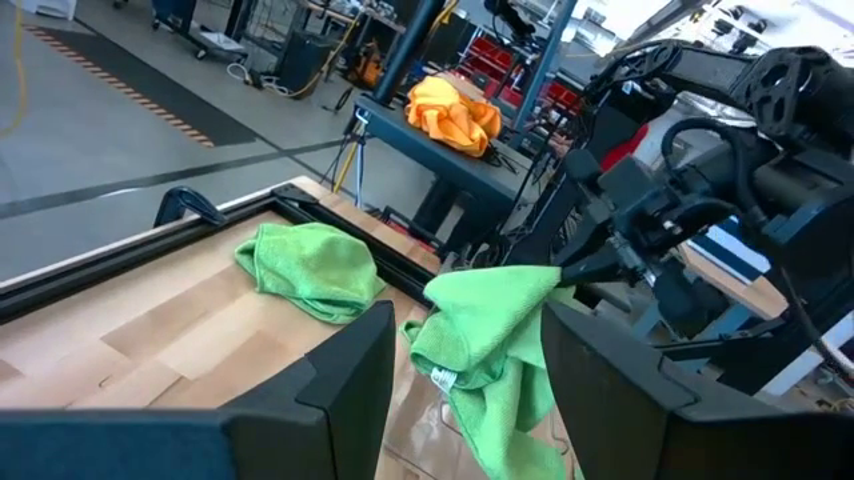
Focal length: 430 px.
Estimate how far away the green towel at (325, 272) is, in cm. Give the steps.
True size ≈ 17.6 cm
Endpoints: (250, 238), (375, 295)
Apparent size = √((375 - 250)² + (295 - 238)²) = 137 px
Depth = focal length × true size / apparent size = 430 × 17.6 / 137 = 55.2 cm
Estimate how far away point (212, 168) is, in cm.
243.7
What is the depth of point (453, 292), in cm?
39.2
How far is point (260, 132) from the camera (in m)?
3.21
